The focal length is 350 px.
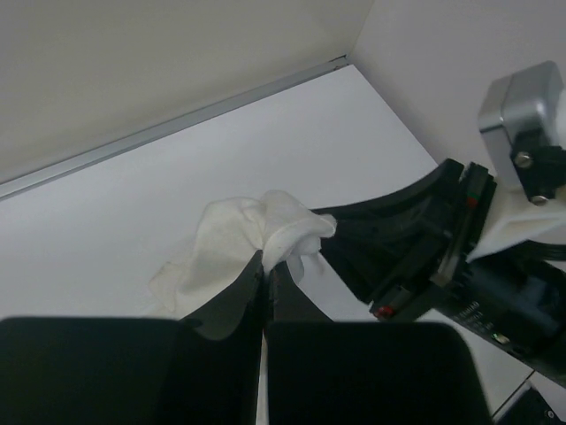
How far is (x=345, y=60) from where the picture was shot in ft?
2.682

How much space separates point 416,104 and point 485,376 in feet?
1.759

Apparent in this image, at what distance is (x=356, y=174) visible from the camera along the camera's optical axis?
26.96 inches

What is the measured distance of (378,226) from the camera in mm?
208

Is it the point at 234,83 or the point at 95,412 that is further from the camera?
the point at 234,83

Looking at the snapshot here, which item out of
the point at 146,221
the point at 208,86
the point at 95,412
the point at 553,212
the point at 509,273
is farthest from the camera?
the point at 208,86

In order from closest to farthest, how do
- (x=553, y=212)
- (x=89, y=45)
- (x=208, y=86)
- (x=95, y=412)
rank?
1. (x=95, y=412)
2. (x=553, y=212)
3. (x=89, y=45)
4. (x=208, y=86)

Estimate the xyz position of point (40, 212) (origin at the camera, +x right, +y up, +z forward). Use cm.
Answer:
(-38.7, 0.5, 54.7)

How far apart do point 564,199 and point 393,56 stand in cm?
69.4

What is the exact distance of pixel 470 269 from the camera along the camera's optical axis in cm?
17.7

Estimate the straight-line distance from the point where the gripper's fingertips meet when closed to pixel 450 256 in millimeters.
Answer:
89

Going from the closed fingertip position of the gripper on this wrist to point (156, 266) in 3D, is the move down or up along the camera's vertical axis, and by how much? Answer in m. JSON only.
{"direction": "down", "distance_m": 0.064}

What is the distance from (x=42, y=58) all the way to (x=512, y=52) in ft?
2.199

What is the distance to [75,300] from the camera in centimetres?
50.6

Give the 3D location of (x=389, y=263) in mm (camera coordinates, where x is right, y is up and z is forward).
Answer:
(63, -28, 206)

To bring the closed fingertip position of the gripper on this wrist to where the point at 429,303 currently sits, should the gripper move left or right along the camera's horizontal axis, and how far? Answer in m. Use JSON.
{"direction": "right", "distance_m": 0.084}

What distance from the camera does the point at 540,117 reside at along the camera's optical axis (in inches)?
4.93

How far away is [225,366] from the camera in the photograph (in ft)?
0.165

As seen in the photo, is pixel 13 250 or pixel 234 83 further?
pixel 234 83

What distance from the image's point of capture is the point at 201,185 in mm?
617

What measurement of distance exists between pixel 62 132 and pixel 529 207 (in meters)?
0.612

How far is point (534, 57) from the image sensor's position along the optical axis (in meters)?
0.518

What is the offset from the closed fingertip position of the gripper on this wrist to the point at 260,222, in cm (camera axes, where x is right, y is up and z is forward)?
(-0.4, 1.4, 0.4)

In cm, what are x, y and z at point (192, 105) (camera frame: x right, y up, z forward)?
(-17.4, 21.1, 66.6)

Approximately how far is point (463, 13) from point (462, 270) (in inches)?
23.02

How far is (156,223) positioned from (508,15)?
0.639 metres
